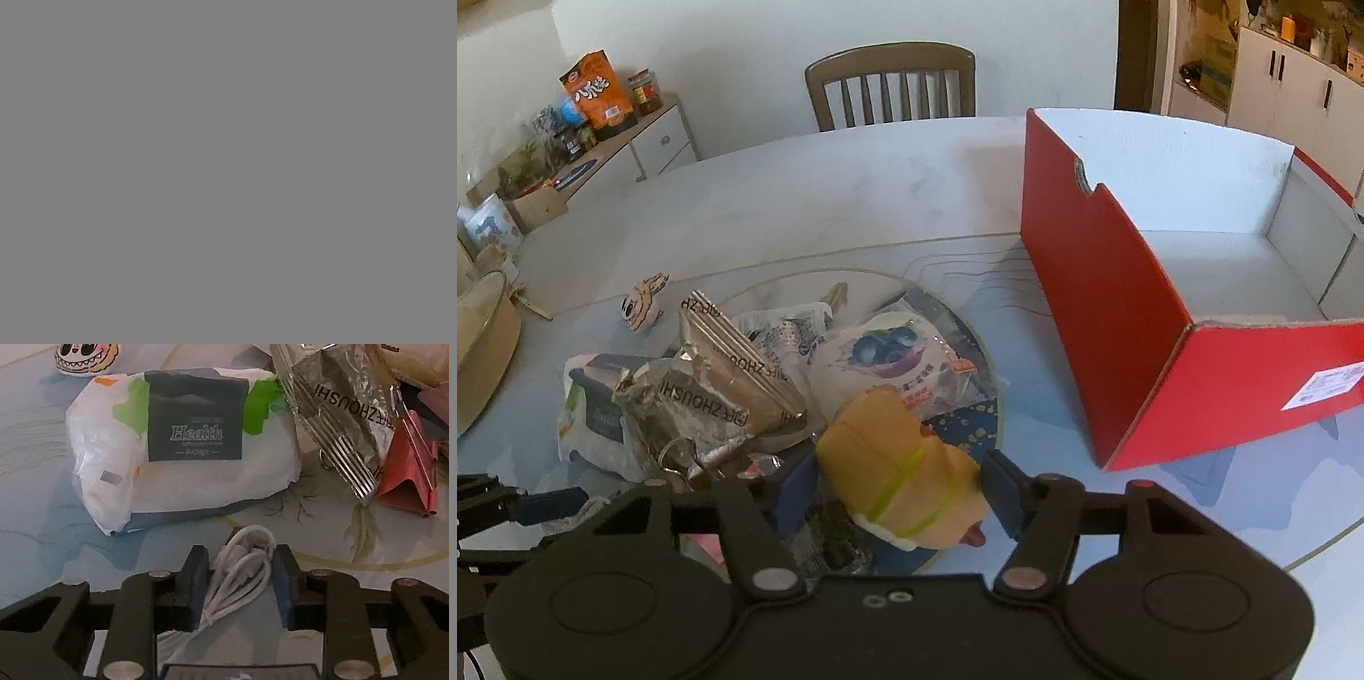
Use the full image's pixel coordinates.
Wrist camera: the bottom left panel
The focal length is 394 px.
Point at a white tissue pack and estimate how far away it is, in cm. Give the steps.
Position in the image: (186, 443)
Endpoints: (74, 459), (294, 426)
Size in pixels = sqrt((294 - 74)^2 + (459 - 426)^2) = 222 px
Physical size ≈ 10.3 cm
Distance = focal length * physical size / size in pixels = 394 * 10.3 / 222 = 18.3 cm
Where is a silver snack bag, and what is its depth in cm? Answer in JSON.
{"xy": [341, 396], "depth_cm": 16.8}
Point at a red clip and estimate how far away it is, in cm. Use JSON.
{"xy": [407, 469], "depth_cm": 17.7}
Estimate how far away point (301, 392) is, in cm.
16.9
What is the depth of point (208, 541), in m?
0.18
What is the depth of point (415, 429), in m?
0.19
